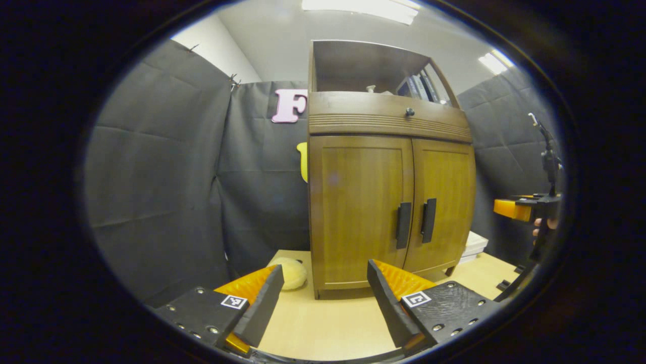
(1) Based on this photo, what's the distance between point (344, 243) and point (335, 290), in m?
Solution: 0.242
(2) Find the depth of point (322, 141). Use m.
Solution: 0.359
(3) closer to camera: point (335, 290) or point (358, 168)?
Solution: point (358, 168)
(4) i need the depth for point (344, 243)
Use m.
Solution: 0.365
